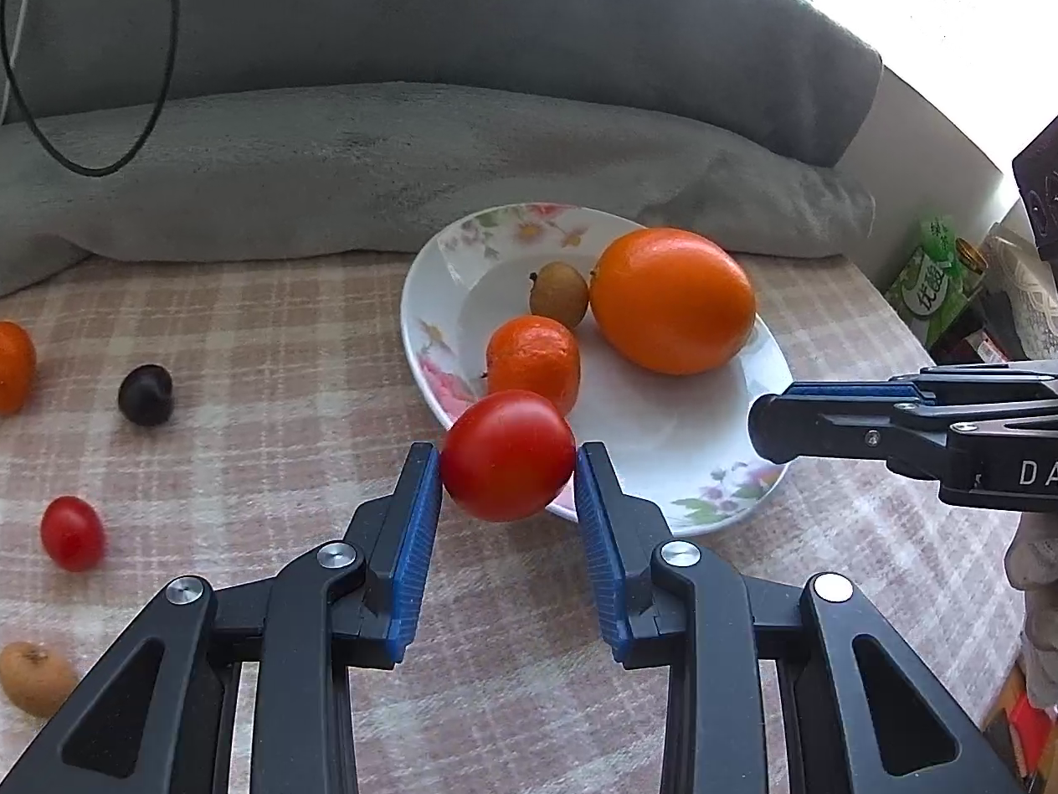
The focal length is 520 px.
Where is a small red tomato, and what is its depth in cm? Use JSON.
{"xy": [506, 461], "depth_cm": 11.0}
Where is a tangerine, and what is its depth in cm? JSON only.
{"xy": [674, 302], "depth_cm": 19.8}
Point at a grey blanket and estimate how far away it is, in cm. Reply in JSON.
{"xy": [674, 79], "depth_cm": 29.3}
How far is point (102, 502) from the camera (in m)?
0.131
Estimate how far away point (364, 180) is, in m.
0.225
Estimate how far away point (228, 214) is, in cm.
20.7
